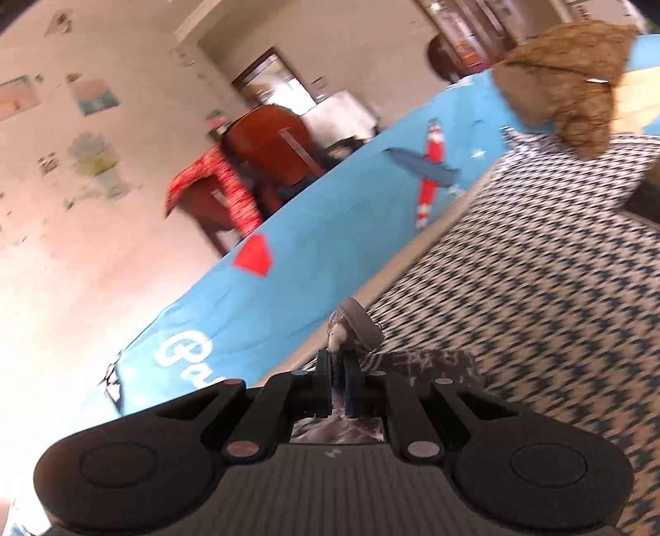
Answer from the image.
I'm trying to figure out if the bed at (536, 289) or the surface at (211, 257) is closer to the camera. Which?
It looks like the bed at (536, 289) is nearer.
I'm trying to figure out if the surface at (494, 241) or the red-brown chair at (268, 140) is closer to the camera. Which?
It looks like the surface at (494, 241) is nearer.
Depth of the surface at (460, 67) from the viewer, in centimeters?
The surface at (460, 67) sits about 137.3 centimeters away.
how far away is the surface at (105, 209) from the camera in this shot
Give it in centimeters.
The camera is 110.1 centimeters from the surface at (105, 209).
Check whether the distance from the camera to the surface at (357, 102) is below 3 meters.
Yes.
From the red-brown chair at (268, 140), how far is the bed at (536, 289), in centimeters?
It's about 100.3 centimeters.
